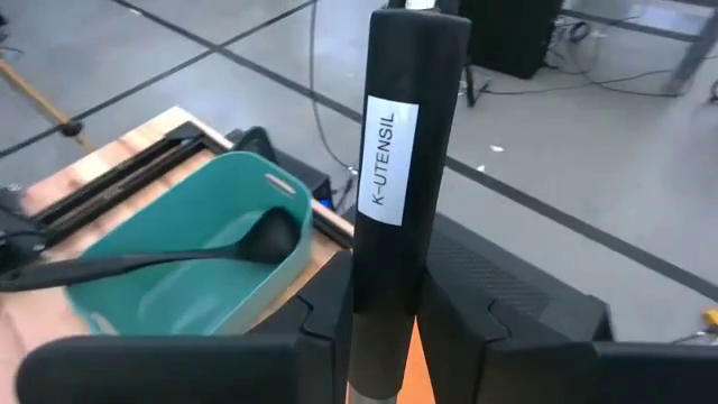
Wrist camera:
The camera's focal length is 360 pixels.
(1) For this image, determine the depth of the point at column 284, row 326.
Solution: ~6.2 centimetres
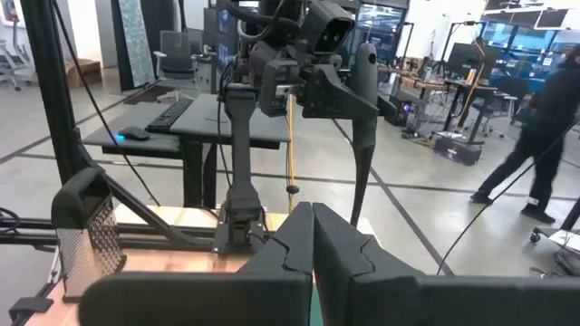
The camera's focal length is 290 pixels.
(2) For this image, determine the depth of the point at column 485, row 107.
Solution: ~426.5 centimetres
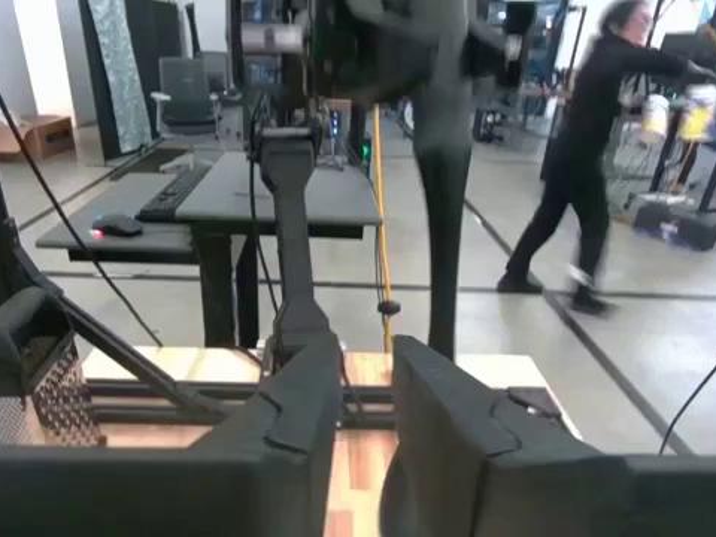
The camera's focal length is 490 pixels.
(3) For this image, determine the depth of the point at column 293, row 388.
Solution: ~7.5 centimetres
